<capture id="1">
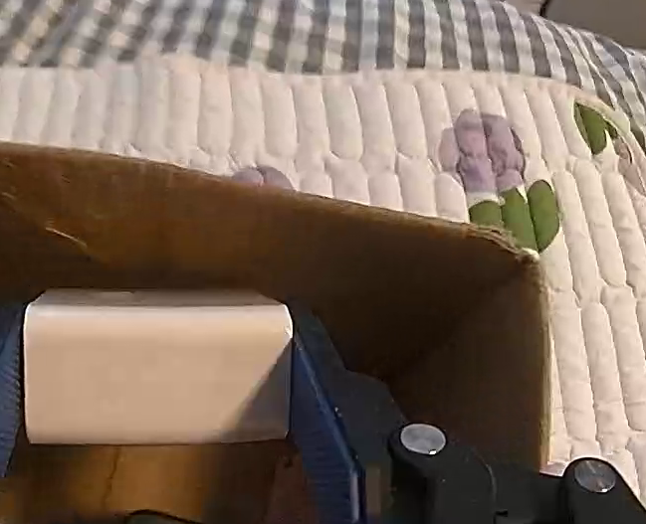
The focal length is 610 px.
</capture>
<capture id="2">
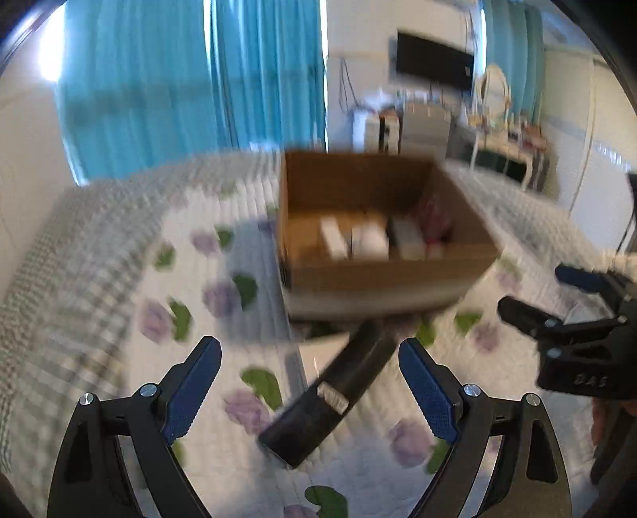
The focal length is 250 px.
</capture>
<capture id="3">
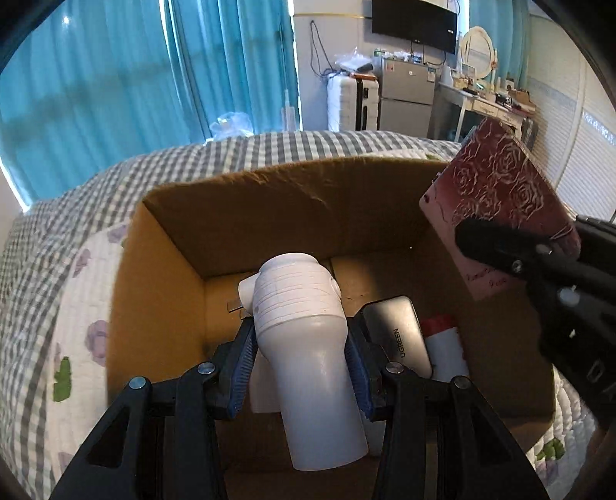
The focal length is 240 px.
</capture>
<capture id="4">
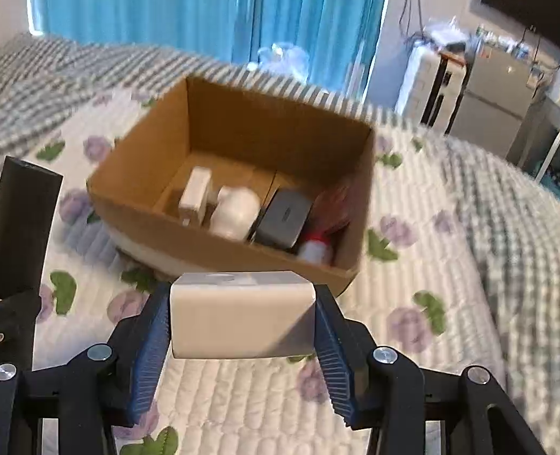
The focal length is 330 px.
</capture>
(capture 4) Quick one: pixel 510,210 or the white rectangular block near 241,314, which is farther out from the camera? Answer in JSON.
{"answer": "pixel 510,210"}
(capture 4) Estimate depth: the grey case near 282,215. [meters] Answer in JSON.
{"answer_m": 0.320}
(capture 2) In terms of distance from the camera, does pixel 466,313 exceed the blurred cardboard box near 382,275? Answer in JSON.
{"answer": true}
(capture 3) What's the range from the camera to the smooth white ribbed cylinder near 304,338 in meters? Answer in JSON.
{"answer_m": 0.081}
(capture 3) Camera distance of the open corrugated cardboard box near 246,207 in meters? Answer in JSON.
{"answer_m": 0.137}
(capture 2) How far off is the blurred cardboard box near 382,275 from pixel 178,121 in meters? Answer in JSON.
{"answer_m": 1.587}
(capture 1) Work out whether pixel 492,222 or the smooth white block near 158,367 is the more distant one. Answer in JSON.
{"answer": "pixel 492,222"}
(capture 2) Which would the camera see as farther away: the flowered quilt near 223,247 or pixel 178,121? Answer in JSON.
{"answer": "pixel 178,121"}
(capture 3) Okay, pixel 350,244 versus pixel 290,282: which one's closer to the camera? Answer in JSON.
{"answer": "pixel 290,282"}
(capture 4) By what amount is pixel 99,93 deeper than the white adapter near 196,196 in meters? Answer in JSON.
{"answer_m": 0.120}
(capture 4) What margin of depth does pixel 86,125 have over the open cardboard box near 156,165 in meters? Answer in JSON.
{"answer_m": 0.052}
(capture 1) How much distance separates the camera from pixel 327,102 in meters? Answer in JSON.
{"answer_m": 0.270}
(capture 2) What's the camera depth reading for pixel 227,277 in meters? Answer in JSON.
{"answer_m": 0.265}
